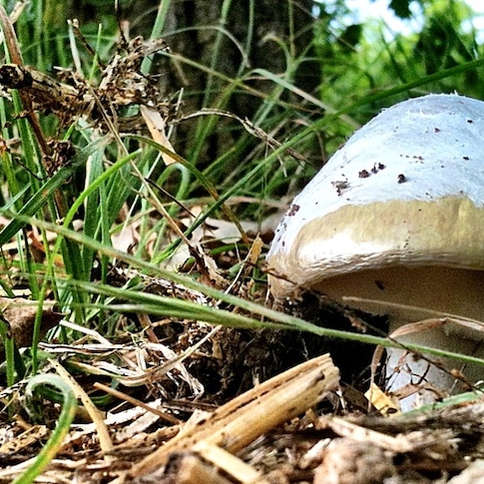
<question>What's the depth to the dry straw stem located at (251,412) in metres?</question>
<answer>0.186 m</answer>
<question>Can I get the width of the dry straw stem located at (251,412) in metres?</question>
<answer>0.008 m</answer>
